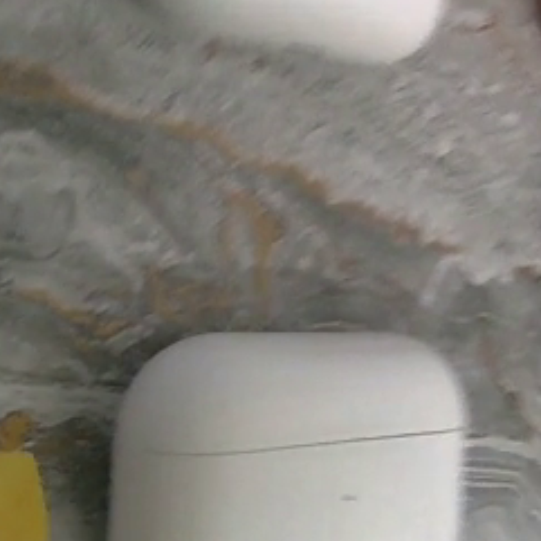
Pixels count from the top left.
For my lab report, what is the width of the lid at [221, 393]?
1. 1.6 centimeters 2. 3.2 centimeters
1. 1.6 centimeters
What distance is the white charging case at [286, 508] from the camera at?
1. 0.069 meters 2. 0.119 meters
2. 0.119 meters
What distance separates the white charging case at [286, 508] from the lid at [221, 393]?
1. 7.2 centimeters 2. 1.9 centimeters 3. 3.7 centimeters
2. 1.9 centimeters
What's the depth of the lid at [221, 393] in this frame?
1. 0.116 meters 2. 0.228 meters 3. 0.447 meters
1. 0.116 meters
